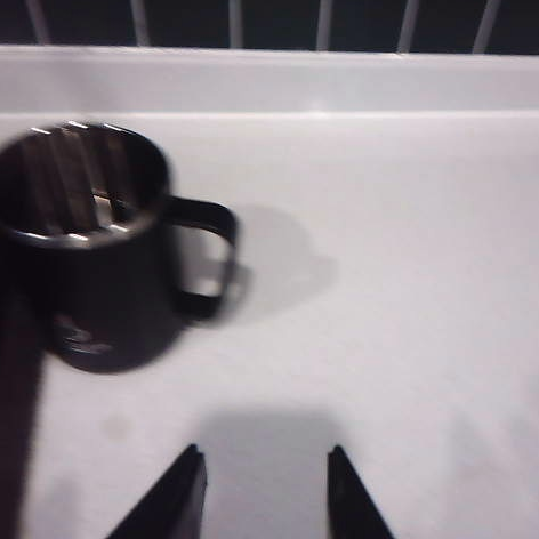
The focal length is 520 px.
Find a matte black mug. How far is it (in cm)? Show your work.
Position in the image: (85, 208)
Endpoints: (65, 124), (170, 342)
Apparent size = sqrt((170 - 65)**2 + (342 - 124)**2) = 242 px
Actual size ~ 12.7 cm
Depth = focal length * actual size / apparent size = 520 * 12.7 / 242 = 27.3 cm
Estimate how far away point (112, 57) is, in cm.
43.1
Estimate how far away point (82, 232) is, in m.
0.295
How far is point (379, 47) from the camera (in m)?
0.481
